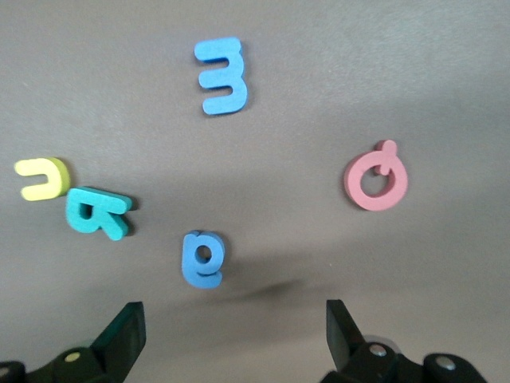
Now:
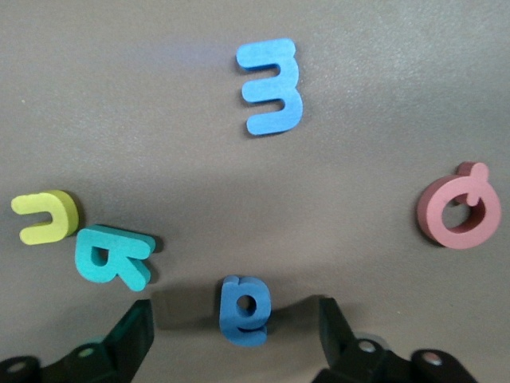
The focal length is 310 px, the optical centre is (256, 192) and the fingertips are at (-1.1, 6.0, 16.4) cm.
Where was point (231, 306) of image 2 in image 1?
[191, 254]
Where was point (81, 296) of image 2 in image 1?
[71, 244]
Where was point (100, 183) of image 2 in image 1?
[87, 153]
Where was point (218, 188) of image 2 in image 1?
[182, 158]
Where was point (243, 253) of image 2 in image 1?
[203, 211]
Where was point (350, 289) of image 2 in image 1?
[290, 244]
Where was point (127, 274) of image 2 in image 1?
[107, 226]
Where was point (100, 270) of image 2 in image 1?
[86, 222]
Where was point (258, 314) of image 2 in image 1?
[213, 262]
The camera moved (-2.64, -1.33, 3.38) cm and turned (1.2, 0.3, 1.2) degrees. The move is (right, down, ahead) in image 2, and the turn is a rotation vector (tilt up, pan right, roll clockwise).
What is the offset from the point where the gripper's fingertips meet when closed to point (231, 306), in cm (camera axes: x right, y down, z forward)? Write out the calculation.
Match in image 1: (191, 254)
Lens distortion: small
Without the rotation = (191, 254) rotated by (-1.2, -0.3, -1.2) degrees = (190, 262)
Parallax in y = 262 − 306 = -44 px
Pixels from centre = 262 − 192 = 70 px
Depth = (focal length × move down − pixels from centre × move ahead) ÷ parallax = (310 × (-1.33) − 70 × 3.38) ÷ (-44) = (-412.3 − 236.6) ÷ (-44) = -648.9 ÷ (-44) = 14.7 cm
Right of the camera = (x − centre x) × depth ÷ focal length = (231 − 256) × 14.7 ÷ 310 = -1.2 cm
Down from the camera = (y − centre y) × depth ÷ focal length = (306 − 192) × 14.7 ÷ 310 = 5.4 cm
Offset = (right, down, depth) − fingertips = (-1.2, 5.4, 14.7) − (-1.1, 6.0, 16.4) = (-0.1, -0.6, -1.7) cm
Would closing now pinch that exact spot? yes
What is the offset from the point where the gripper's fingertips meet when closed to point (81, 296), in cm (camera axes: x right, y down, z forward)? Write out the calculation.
Match in image 1: (71, 244)
Lens distortion: small
Without the rotation = (71, 244) rotated by (-1.2, -0.3, -1.2) degrees = (69, 255)
Parallax in y = 255 − 296 = -41 px
Pixels from centre = 255 − 192 = 63 px
Depth = (focal length × move down − pixels from centre × move ahead) ÷ parallax = (310 × (-1.33) − 63 × 3.38) ÷ (-41) = (-412.3 − 212.94) ÷ (-41) = -625.24 ÷ (-41) = 15.2 cm
Right of the camera = (x − centre x) × depth ÷ focal length = (81 − 256) × 15.2 ÷ 310 = -8.6 cm
Down from the camera = (y − centre y) × depth ÷ focal length = (296 − 192) × 15.2 ÷ 310 = 5.1 cm
Offset = (right, down, depth) − fingertips = (-8.6, 5.1, 15.2) − (-1.1, 6.0, 16.4) = (-7.5, -0.9, -1.2) cm
Would closing now pinch that exact spot? no
